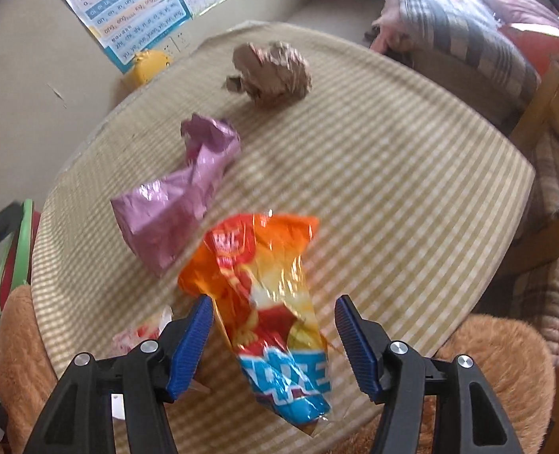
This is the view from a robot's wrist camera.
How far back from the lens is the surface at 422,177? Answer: Roughly 16.7 centimeters.
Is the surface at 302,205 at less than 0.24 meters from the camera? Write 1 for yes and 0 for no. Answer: 1
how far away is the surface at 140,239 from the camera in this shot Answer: Its depth is about 15.9 centimeters.
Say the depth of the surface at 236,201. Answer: About 19.3 centimeters from the camera.
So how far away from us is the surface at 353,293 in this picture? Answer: Looks like 15.0 centimeters.
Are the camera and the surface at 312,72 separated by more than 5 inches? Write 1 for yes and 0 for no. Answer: 1
